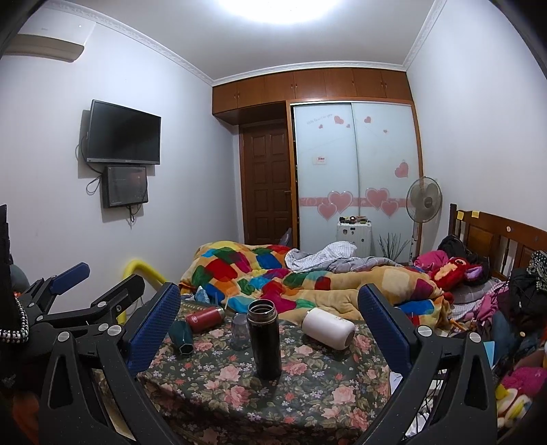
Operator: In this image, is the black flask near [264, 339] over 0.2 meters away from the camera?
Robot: Yes
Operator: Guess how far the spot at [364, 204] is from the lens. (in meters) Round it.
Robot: 2.19 meters.
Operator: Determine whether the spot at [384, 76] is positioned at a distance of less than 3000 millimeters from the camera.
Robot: Yes
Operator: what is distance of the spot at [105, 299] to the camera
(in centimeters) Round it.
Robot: That's 11 centimeters.
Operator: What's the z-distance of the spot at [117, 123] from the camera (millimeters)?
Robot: I'd estimate 1091 millimeters.
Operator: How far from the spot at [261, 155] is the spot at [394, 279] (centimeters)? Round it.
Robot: Roughly 270 centimeters in a straight line.
